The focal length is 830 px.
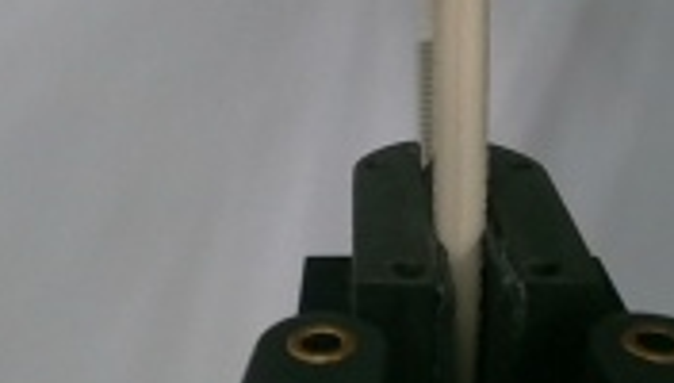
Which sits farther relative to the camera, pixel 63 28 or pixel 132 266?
pixel 63 28

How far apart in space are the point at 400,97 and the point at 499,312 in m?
0.194

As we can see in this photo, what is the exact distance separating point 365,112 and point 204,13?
2.79 inches

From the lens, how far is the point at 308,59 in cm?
28.1

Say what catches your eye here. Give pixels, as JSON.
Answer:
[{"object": "hanger", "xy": [461, 9]}]

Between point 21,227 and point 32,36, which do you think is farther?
point 32,36

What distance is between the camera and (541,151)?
0.261 metres

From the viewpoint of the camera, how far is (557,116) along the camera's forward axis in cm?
26.8

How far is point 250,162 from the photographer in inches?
10.18

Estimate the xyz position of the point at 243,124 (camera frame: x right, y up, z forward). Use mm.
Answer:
(-30, 22, 266)

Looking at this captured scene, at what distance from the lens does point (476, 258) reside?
0.290 feet

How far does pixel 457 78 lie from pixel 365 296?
0.024 metres

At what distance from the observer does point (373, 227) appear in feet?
0.292

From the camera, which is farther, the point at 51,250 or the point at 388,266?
the point at 51,250

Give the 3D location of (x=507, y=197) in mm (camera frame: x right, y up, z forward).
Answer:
(19, -1, 94)

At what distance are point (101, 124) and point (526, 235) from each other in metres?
0.205

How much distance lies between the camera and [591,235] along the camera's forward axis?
0.245 metres

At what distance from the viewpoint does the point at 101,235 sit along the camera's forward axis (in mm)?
245
